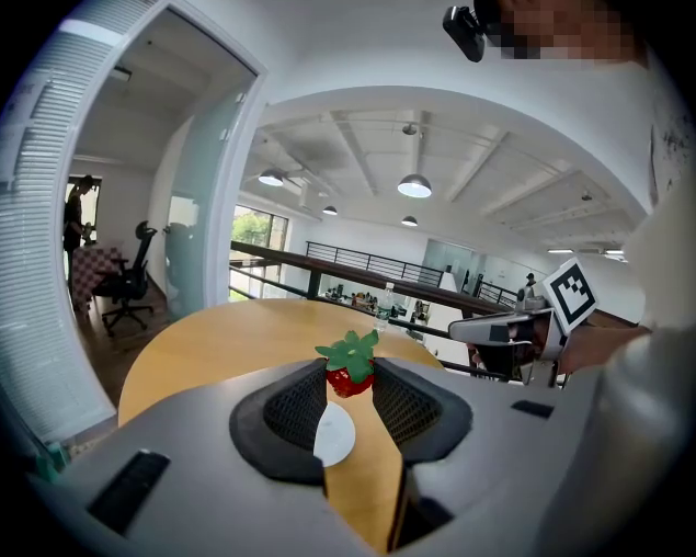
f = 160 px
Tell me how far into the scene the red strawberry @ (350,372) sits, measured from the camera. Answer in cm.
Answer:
The depth is 9.3 cm.
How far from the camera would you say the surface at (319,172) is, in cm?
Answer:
I'd say 480.3 cm.
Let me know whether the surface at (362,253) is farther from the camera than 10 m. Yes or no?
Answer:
no
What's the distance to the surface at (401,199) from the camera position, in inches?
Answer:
Somewhere near 229.1 in.
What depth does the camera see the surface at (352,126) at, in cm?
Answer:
I'd say 263.5 cm.
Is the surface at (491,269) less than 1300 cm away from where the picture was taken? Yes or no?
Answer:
yes
